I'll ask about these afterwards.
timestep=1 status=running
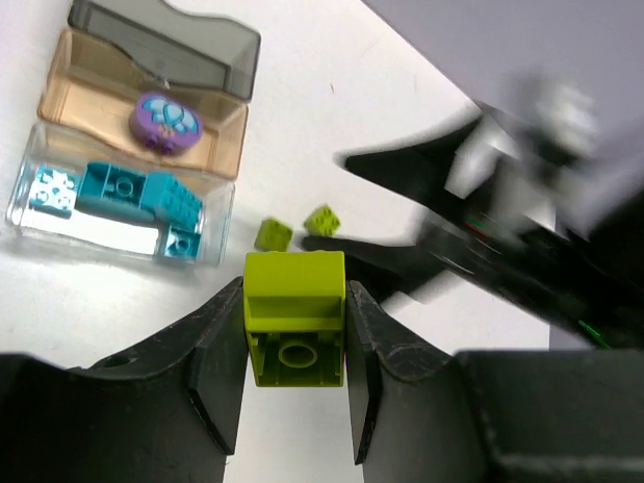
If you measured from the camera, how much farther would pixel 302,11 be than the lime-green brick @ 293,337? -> Pixel 302,11 is 39.7 cm farther back.
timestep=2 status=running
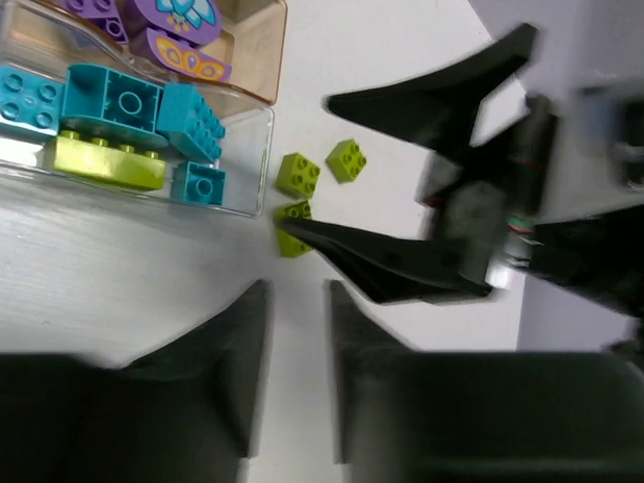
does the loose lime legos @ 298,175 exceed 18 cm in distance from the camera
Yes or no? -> yes
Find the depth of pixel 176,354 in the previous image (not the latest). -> Roughly 7.8 cm from the viewpoint.
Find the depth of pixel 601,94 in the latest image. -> That's 12.3 cm.
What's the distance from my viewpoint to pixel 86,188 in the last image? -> Approximately 26.4 cm.
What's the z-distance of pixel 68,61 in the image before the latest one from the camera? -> About 34.5 cm.
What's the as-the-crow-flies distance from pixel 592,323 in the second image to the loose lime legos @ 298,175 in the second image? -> They're about 68.9 cm apart.
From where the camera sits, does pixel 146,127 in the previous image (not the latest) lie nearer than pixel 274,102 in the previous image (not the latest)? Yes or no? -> yes
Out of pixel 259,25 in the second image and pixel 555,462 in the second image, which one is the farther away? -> Pixel 259,25 in the second image, by depth.
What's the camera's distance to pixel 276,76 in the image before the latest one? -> 49.8 cm, roughly.
